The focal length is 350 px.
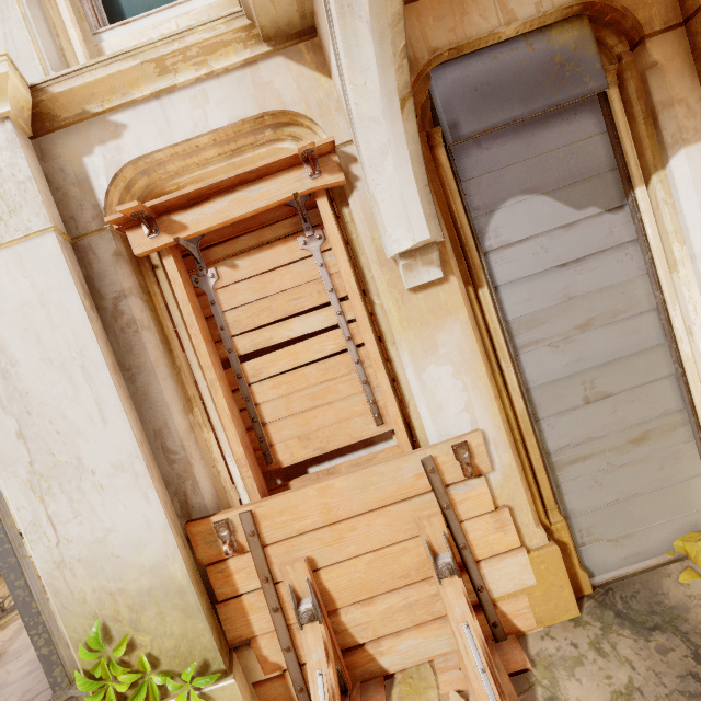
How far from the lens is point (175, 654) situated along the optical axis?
95.3 inches

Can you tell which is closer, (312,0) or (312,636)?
(312,0)

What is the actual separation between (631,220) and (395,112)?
6.75 ft

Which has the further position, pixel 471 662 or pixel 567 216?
pixel 567 216

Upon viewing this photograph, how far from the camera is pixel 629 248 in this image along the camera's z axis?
105 inches

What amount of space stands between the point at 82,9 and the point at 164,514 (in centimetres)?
372

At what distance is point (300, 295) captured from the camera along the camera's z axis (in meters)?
2.69

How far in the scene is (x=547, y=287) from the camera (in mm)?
2695

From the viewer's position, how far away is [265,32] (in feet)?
7.45

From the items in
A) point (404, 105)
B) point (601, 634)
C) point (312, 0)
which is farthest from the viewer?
point (601, 634)

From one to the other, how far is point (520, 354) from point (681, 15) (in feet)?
8.24

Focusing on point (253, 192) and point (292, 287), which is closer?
point (253, 192)

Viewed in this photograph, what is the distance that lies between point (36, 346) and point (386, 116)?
259 cm

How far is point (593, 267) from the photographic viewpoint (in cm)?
269

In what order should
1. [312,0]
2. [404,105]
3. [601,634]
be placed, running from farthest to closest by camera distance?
[601,634] > [312,0] > [404,105]

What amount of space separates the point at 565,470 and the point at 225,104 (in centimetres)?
371

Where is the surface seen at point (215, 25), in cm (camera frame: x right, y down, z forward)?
(-87, -208, 224)

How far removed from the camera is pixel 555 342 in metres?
2.72

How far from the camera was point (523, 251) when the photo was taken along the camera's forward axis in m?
2.68

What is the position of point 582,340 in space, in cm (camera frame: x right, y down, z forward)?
(180, -8, 272)

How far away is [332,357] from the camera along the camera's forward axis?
272 centimetres

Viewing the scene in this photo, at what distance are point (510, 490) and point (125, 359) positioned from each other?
2976 mm

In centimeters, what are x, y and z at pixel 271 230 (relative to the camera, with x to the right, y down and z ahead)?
(-60, -91, 267)
